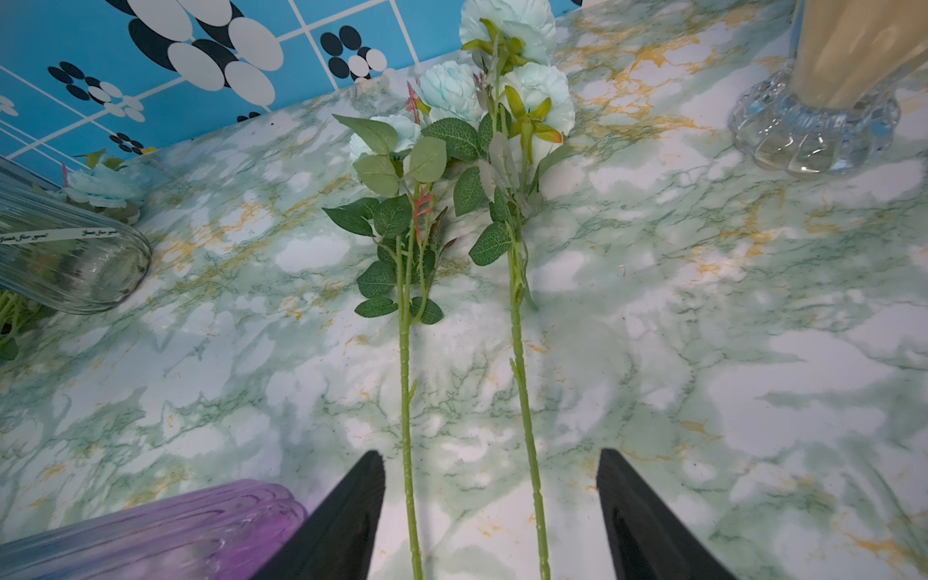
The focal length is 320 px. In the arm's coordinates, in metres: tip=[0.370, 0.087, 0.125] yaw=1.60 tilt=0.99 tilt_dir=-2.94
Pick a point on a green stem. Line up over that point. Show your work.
Green stem: pixel (517, 291)
Spot straight below the gripper: (529, 472)
Offset right in the image ≈ 0.002 m
Offset up in the image ≈ 0.097 m
Image right, in the arm's axes = (cos(yaw), sin(yaw)) = (cos(1.60), sin(1.60)) = (-0.029, 1.000)
Image up, in the arm's axes = (-sin(yaw), cos(yaw)) = (-1.000, -0.029)
Move = offset right * image right + offset up * image up = 0.002 * (-0.029, 1.000) + 0.097 * (-1.000, -0.029) = (-0.097, -0.001) m
New position = tip + move = (0.370, 0.087) + (-0.097, -0.001) = (0.273, 0.086) m
Length of the move = sqrt((-0.097)^2 + (-0.001)^2) = 0.097 m
Lined up already (within 0.02 m)? 0.097 >= 0.02, so no
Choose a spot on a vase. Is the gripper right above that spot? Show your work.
Vase: pixel (813, 122)
Spot straight below the gripper: (529, 472)
Offset right in the image ≈ 0.207 m
Offset up in the image ≈ 0.197 m
Image right, in the arm's axes = (cos(yaw), sin(yaw)) = (cos(1.60), sin(1.60)) = (-0.029, 1.000)
Image up, in the arm's axes = (-sin(yaw), cos(yaw)) = (-1.000, -0.029)
Move = offset right * image right + offset up * image up = 0.207 * (-0.029, 1.000) + 0.197 * (-1.000, -0.029) = (-0.203, 0.201) m
New position = tip + move = (0.370, 0.087) + (-0.203, 0.201) = (0.167, 0.288) m
Length of the move = sqrt((-0.203)^2 + 0.201^2) = 0.286 m
Lined up (within 0.02 m)? 0.286 >= 0.02, so no
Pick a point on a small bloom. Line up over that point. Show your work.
Small bloom: pixel (446, 83)
Spot straight below the gripper: (529, 472)
Offset right in the image ≈ -0.045 m
Offset up in the image ≈ 0.264 m
Image right, in the arm's axes = (cos(yaw), sin(yaw)) = (cos(1.60), sin(1.60)) = (-0.029, 1.000)
Image up, in the arm's axes = (-sin(yaw), cos(yaw)) = (-1.000, -0.029)
Move = offset right * image right + offset up * image up = -0.045 * (-0.029, 1.000) + 0.264 * (-1.000, -0.029) = (-0.263, -0.053) m
New position = tip + move = (0.370, 0.087) + (-0.263, -0.053) = (0.107, 0.034) m
Length of the move = sqrt((-0.263)^2 + (-0.053)^2) = 0.268 m
Lined up already (within 0.02 m)? 0.268 >= 0.02, so no
